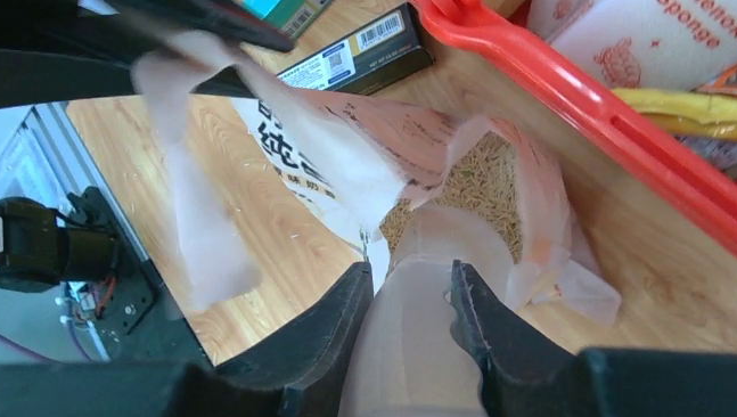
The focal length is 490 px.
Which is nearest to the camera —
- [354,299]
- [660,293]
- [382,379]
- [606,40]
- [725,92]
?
[382,379]

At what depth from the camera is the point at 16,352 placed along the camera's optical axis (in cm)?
69.2

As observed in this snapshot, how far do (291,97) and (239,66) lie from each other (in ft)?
0.067

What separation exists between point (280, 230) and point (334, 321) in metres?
0.411

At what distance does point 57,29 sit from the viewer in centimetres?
15.7

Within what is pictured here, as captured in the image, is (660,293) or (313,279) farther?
(313,279)

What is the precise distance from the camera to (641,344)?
325 millimetres

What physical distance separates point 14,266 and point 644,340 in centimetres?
56.0

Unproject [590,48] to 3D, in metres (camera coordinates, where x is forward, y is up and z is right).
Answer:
(0.255, 0.086, 0.120)

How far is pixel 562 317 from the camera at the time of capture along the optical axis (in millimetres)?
355

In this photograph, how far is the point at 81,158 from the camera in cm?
68.9

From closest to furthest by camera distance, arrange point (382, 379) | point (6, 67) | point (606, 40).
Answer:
point (382, 379) → point (6, 67) → point (606, 40)

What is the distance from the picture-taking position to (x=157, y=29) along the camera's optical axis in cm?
16.7

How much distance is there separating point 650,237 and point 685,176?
240 millimetres

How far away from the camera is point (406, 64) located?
42.4cm

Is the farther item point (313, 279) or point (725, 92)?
point (313, 279)

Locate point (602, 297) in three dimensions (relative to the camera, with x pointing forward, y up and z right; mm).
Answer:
(331, -63, 165)

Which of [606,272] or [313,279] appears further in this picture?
[313,279]

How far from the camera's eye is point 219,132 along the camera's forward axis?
562 millimetres

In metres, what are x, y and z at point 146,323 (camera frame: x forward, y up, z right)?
(0.576, -0.131, -0.252)

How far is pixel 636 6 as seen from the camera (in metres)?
0.224

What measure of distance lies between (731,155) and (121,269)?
0.611m

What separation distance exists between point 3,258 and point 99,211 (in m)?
0.153
